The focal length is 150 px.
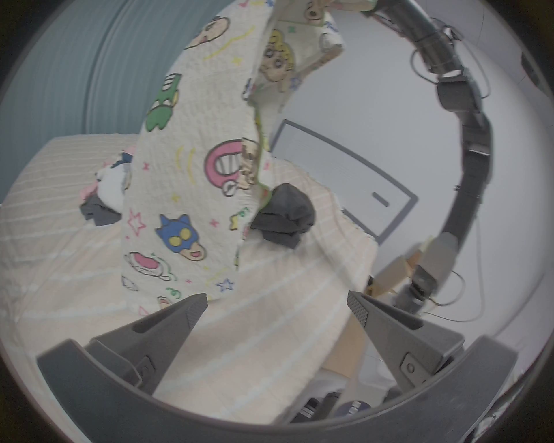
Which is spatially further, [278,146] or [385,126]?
[278,146]

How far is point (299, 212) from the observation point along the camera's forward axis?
0.436 m

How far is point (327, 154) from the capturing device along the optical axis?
3.950 feet

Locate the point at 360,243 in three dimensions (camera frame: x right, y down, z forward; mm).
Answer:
(503, 135, 816)

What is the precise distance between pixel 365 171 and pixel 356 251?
684 millimetres

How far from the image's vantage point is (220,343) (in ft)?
0.691

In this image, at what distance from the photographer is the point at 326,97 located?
1.114m

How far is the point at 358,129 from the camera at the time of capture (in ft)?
3.310

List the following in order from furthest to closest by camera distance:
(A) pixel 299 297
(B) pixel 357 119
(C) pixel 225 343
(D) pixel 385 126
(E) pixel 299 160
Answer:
(E) pixel 299 160, (B) pixel 357 119, (D) pixel 385 126, (A) pixel 299 297, (C) pixel 225 343

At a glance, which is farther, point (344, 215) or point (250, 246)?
point (344, 215)

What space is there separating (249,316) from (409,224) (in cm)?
119.7

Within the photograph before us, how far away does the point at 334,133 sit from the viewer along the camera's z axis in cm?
114.1

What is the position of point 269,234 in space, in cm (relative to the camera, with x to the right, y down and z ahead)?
(-2.2, 4.3, 49.7)

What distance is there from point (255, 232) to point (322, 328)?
35.0 centimetres

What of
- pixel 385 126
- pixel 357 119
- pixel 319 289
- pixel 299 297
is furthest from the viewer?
pixel 357 119

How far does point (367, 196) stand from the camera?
1.041 metres

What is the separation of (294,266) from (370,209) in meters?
0.918

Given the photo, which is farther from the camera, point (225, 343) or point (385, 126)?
point (385, 126)

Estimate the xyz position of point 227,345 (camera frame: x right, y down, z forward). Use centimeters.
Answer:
(-8.7, 22.3, 21.5)

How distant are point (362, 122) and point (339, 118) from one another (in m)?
0.208

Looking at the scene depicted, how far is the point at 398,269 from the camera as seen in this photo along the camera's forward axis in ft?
3.011

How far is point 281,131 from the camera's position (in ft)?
4.868

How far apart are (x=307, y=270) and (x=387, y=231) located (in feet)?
2.950
